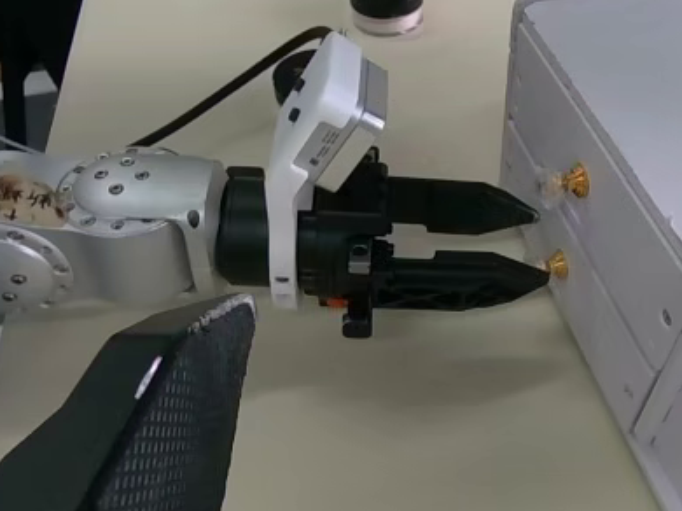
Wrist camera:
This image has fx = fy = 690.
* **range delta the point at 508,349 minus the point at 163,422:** 9.9 inches.
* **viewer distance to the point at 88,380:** 2.8 inches.
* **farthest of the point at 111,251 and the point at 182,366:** The point at 111,251.
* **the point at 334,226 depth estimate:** 10.7 inches.
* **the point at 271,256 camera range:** 10.8 inches.
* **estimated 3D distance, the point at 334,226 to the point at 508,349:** 4.4 inches.
